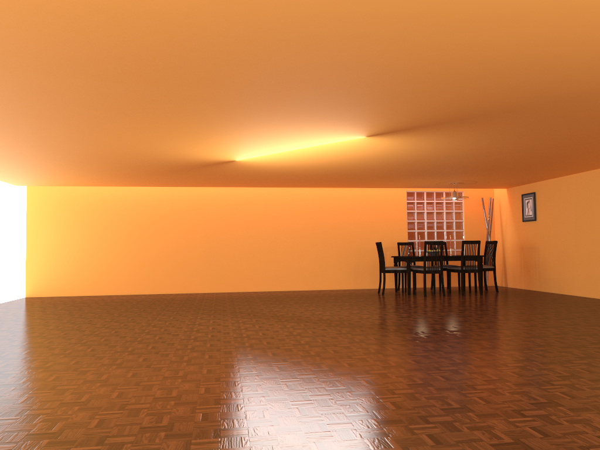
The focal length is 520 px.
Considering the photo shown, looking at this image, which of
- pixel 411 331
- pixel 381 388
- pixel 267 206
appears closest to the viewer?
pixel 381 388

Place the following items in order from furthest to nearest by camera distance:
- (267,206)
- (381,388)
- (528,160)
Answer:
(267,206) > (528,160) > (381,388)

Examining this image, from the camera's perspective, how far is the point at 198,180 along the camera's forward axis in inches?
296

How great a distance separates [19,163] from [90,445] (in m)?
4.92

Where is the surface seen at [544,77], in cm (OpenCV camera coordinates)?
(147, -89, 312)

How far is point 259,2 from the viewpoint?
2123 mm

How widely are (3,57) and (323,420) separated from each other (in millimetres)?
2397

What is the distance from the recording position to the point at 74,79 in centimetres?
304

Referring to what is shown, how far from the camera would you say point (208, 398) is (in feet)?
8.12

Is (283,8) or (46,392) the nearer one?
(283,8)

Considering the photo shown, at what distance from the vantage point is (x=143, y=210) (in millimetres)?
8539

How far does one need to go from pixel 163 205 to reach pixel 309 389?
652 cm

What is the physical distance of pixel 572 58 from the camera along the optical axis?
2.80m

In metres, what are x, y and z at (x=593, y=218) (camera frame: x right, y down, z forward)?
(3.93, -0.08, 6.97)

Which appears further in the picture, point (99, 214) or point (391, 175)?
point (99, 214)

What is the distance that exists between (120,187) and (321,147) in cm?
459

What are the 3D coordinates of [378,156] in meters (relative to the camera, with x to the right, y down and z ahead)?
(0.87, -0.75, 5.74)

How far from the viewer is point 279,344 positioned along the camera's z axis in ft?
12.6

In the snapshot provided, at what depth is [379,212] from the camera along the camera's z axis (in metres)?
9.14

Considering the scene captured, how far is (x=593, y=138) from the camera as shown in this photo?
4.91 meters

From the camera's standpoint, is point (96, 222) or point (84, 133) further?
point (96, 222)

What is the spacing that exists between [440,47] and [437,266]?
6.18m

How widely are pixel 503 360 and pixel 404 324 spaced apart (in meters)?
1.60
